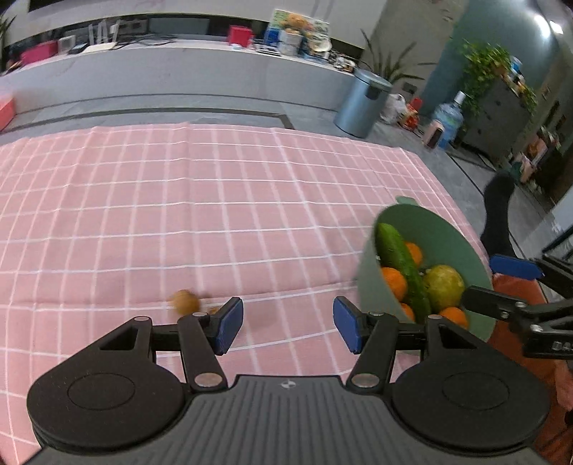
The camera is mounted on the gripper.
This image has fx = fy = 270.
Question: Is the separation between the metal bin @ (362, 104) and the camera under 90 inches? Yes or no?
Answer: yes

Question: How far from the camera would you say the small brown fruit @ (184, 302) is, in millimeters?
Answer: 229 millimeters

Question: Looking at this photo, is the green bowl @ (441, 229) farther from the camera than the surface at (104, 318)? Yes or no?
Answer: yes

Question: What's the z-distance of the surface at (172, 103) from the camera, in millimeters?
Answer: 1244 millimeters

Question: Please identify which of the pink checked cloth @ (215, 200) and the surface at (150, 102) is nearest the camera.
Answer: the pink checked cloth @ (215, 200)

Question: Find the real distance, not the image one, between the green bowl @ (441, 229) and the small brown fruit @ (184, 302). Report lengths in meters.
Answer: 0.333 meters

